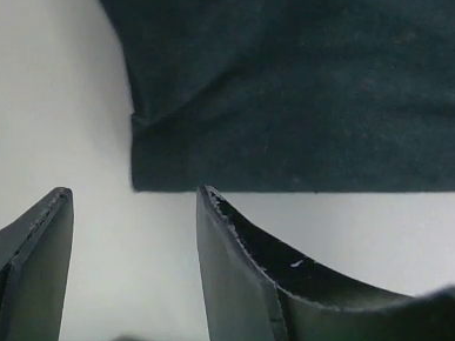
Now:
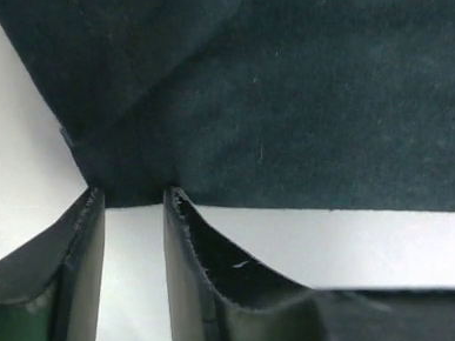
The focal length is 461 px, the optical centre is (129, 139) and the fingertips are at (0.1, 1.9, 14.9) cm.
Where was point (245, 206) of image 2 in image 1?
[254, 190]
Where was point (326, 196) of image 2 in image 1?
[311, 177]
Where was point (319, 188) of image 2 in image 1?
[306, 170]
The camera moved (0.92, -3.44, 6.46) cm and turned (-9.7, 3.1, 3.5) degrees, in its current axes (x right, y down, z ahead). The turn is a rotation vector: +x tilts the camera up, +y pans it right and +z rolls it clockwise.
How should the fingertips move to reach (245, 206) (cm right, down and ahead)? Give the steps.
Same point in image 1: (254, 190)
Lens distortion: small
Corrected for the turn = (254, 190) rotated by (9.7, -3.1, -3.5) degrees = (228, 105)
Parallax in y = 105 − 206 = -101 px
Pixels from centre = 105 − 139 = -34 px
Depth = (focal length × move down − pixels from centre × move ahead) / parallax = (461 × (-3.44) − (-34) × 6.46) / (-101) = (-1585.84 − (-219.64)) / (-101) = -1366.2 / (-101) = 13.5 cm
Right of the camera = (x − centre x) × depth / focal length = (245 − 129) × 13.5 / 461 = 3.4 cm
Down from the camera = (y − centre y) × depth / focal length = (206 − 139) × 13.5 / 461 = 2.0 cm
From the fingertips = (right, down, depth) − fingertips = (3.4, 2.0, 13.5) − (0.1, 1.9, 14.9) = (3.3, 0.1, -1.4) cm
Is that point where the fingertips would close? maybe
